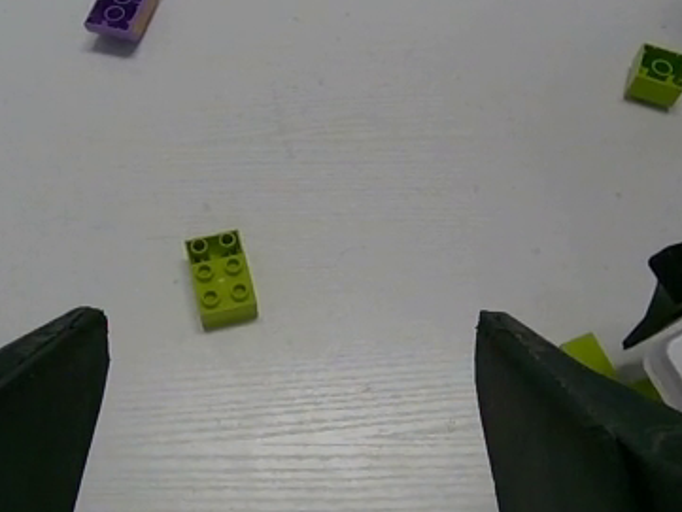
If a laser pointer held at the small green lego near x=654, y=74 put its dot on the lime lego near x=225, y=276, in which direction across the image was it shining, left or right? left
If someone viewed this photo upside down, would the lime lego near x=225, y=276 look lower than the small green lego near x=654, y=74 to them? no
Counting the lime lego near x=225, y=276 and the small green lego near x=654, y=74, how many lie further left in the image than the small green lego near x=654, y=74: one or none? one
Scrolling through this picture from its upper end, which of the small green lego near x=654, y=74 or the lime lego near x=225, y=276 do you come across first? the small green lego
